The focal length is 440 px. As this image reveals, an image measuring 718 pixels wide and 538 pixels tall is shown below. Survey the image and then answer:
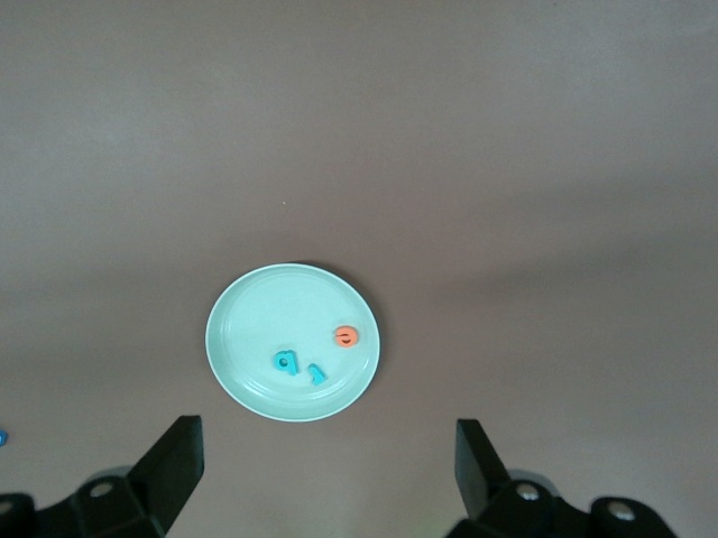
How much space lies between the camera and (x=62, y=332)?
1.700ft

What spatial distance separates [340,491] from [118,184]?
47.2 centimetres

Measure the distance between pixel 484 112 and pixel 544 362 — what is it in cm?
30.1

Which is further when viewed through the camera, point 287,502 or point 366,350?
point 287,502

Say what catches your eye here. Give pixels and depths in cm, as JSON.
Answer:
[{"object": "green plate", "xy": [241, 370], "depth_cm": 52.2}]

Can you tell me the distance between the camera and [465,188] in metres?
0.464

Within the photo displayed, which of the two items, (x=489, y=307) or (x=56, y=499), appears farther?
(x=56, y=499)

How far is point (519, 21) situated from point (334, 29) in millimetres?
180

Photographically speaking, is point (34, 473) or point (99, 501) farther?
point (34, 473)

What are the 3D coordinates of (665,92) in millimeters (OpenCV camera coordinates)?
(308, -181, 435)

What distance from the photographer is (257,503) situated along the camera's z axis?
59.2 cm

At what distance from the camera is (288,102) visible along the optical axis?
44.1 centimetres

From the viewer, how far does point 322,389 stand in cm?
52.9

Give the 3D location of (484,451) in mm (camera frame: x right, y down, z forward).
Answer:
(35, 52, 124)

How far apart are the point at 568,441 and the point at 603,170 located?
34.1 centimetres

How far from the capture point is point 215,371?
503mm

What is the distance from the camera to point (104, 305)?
1.665 ft

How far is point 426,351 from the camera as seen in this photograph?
521 millimetres
